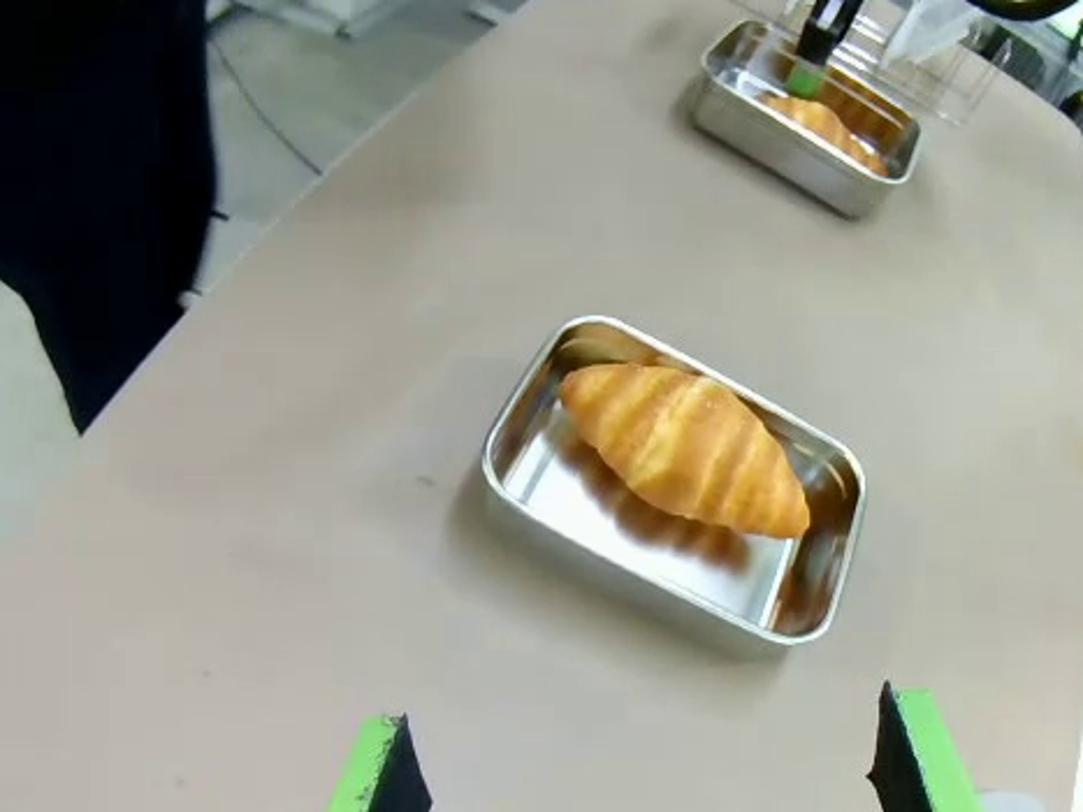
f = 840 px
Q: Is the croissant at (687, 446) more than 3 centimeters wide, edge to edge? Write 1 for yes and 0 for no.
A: 1
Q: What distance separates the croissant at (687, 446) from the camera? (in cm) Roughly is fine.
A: Approximately 42 centimeters.
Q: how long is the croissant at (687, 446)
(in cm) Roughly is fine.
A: Approximately 12 centimeters.
